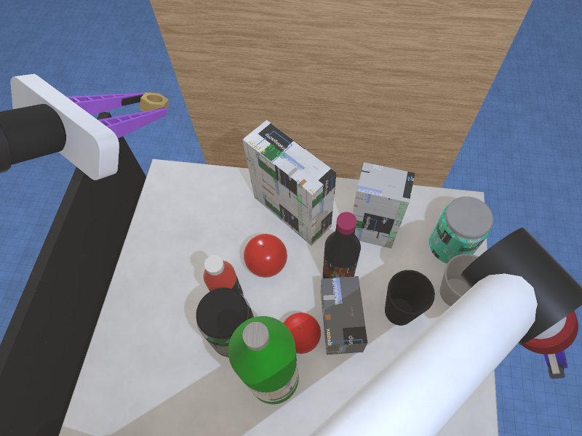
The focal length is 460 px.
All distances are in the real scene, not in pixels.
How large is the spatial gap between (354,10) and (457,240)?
49.2 centimetres

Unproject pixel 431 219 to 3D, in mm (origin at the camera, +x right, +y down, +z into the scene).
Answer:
(286, 4, 941)

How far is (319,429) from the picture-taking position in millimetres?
360

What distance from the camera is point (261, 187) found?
90.2cm

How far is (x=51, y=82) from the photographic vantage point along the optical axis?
7.945 ft

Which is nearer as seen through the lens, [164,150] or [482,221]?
[482,221]

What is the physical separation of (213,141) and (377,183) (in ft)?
2.403

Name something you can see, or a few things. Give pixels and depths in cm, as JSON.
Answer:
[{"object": "box", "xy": [381, 203], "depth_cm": 77.7}, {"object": "nut", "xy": [153, 102], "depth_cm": 60.9}, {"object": "jar", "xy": [460, 228], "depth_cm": 79.0}]

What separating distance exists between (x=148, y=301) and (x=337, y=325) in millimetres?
367

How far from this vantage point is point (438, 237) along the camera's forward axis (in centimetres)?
85.2

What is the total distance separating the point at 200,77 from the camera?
1.142 meters

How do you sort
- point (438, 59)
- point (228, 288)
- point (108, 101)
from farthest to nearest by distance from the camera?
point (438, 59) → point (228, 288) → point (108, 101)

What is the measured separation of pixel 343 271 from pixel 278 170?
0.205 metres

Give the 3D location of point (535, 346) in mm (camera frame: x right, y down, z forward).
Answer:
(312, 165, 588)

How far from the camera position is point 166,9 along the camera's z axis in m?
0.976

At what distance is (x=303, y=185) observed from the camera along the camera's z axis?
2.469 feet

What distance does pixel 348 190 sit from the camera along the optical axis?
980 mm
